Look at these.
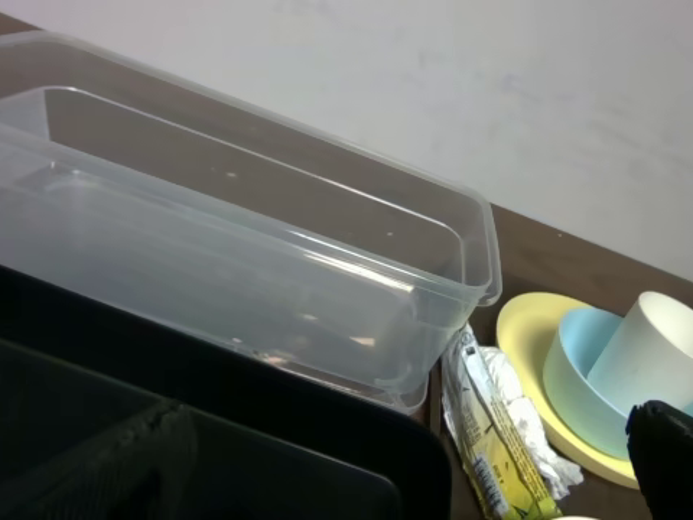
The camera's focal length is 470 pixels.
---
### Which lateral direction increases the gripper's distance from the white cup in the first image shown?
left

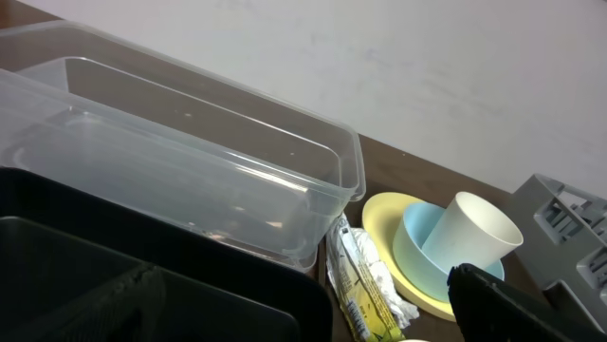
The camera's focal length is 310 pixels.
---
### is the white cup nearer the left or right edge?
right

